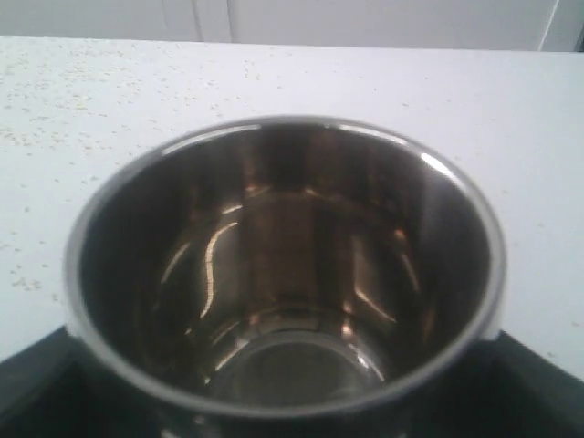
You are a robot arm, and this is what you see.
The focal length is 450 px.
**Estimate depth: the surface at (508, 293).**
20.5 cm.

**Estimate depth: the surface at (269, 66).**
36.9 cm.

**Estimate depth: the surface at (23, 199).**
26.4 cm.

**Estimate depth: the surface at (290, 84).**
34.7 cm.

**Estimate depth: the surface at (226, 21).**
85.8 cm.

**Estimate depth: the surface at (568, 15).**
73.3 cm.

